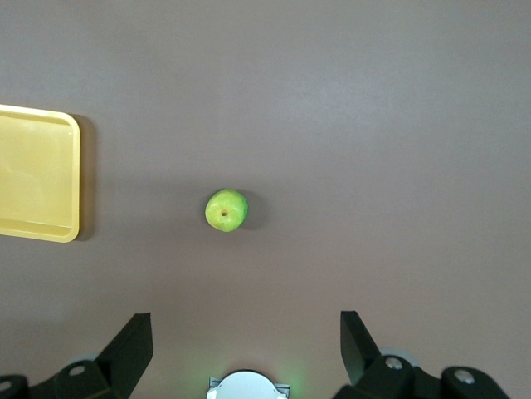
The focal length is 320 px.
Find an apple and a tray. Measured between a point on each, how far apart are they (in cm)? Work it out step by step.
Apple: at (226, 212), depth ≈ 59.9 cm
Tray: at (39, 139), depth ≈ 64.9 cm
Difference across the image ≈ 41.5 cm
Depth difference = 64.9 - 59.9 = 5.0 cm
Straight-line distance = √(difference across the image² + depth difference²) = √(41.5² + 5.0²) = 41.8 cm
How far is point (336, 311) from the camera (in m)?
0.694
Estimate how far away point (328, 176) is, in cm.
63.8
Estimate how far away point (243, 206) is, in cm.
61.2
